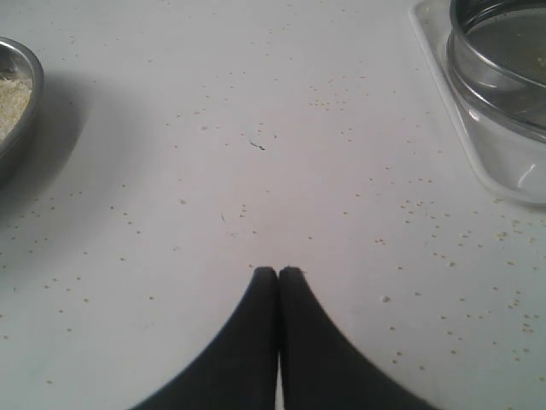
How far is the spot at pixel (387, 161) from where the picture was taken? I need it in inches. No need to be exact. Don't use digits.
Twelve inches.
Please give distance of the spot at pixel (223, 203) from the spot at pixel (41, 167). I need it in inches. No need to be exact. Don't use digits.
Six inches.
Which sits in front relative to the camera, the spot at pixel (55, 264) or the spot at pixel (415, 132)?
The spot at pixel (55, 264).
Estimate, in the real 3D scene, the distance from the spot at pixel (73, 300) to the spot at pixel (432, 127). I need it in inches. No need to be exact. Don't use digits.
Eleven inches.
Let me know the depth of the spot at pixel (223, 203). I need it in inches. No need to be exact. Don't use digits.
Eleven inches.
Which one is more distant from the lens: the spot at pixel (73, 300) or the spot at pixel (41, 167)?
The spot at pixel (41, 167).
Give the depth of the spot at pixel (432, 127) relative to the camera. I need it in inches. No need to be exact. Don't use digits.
Thirteen inches.
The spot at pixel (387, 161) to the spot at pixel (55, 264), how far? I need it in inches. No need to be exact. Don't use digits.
Nine inches.
